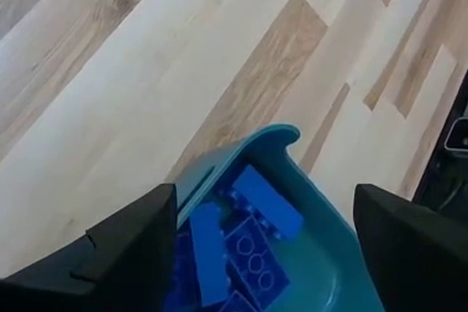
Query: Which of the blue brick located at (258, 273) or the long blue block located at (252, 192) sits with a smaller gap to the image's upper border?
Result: The long blue block
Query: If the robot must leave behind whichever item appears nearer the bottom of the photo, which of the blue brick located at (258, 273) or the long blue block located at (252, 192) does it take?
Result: The long blue block
